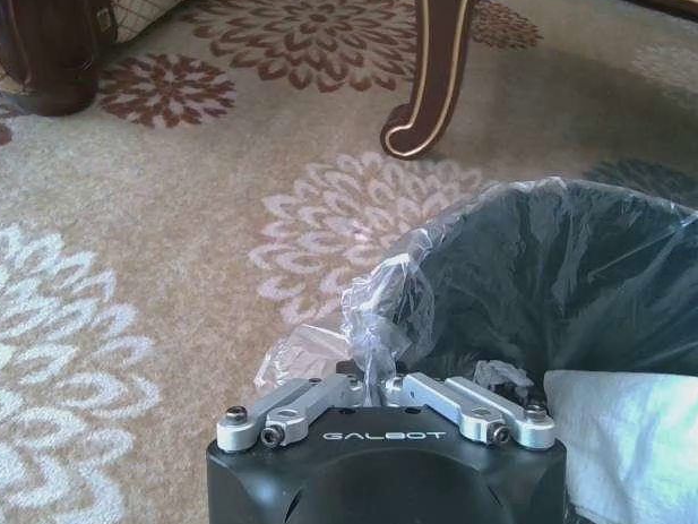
What's the camera depth reading for pixel x=247, y=252?
a: 899 mm
b: 349 mm
c: 560 mm
c
Estimate depth: pixel x=197, y=301.
a: 763 mm
b: 505 mm
c: 334 mm
b
Estimate the distance from the camera to pixel x=631, y=149.
a: 879 mm
b: 598 mm
a
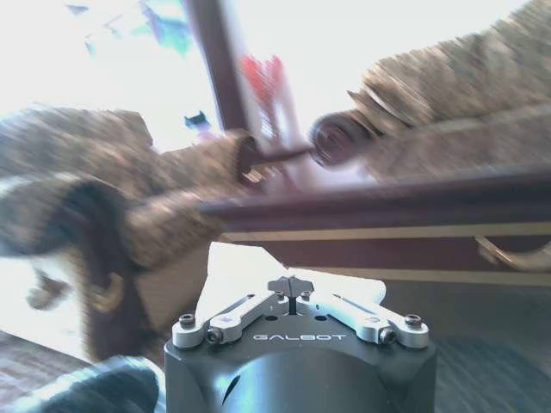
What's the camera depth reading for pixel x=544, y=351?
a: 1522 mm
b: 802 mm
b
Estimate depth: pixel x=407, y=50.
a: 1158 mm
b: 3943 mm
c: 2137 mm
c
Estimate the distance from the camera to pixel x=31, y=72.
a: 1677 mm
b: 3188 mm
c: 882 mm
b
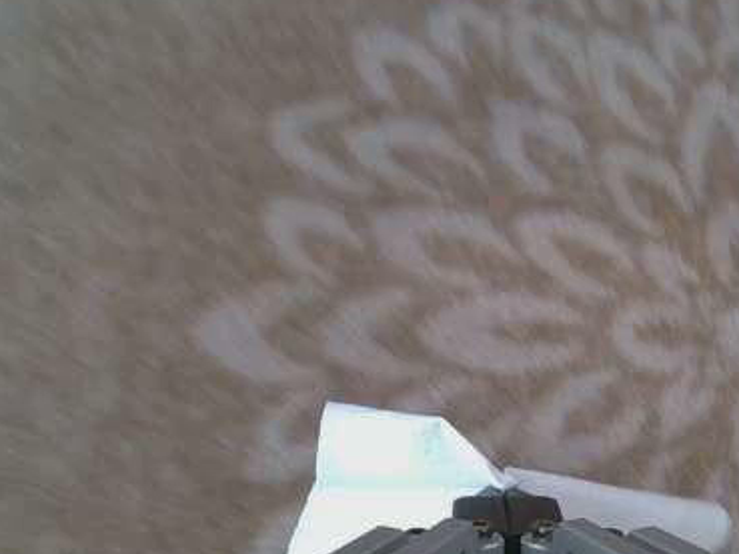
What's the camera depth reading for pixel x=501, y=195?
a: 618 mm
b: 200 mm
c: 352 mm
d: 114 mm
c
Estimate depth: pixel x=699, y=113.
a: 691 mm
b: 371 mm
c: 1286 mm
b
Estimate the distance from the camera to pixel x=83, y=209.
a: 171 mm
b: 346 mm
c: 494 mm
d: 243 mm
b
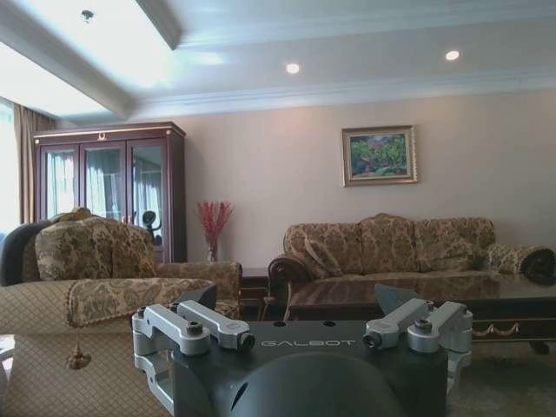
What's the camera depth reading for the table at x=469, y=290?
a: 2619 mm
b: 1245 mm
c: 1805 mm
c
Estimate depth: pixel x=169, y=91.
a: 3853 mm
b: 6832 mm
c: 2173 mm
a
Estimate the distance from the camera to pixel x=427, y=269.
a: 1520 mm
b: 3232 mm
c: 14600 mm
d: 6869 mm
b
